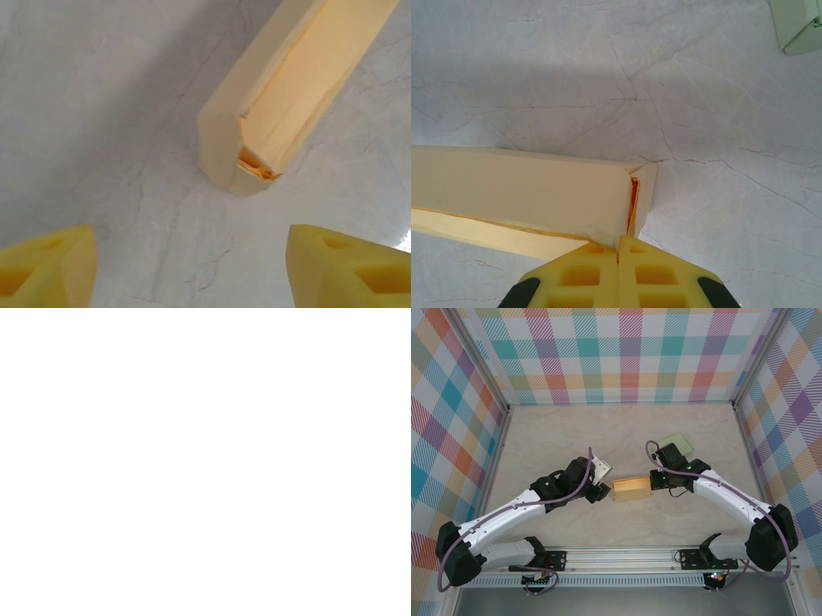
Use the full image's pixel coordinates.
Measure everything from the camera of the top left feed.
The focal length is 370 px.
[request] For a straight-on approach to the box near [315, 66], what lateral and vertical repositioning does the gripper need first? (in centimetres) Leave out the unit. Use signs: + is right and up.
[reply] (5.8, 1.5)
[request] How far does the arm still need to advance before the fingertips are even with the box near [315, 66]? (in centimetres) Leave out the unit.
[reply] 9.1
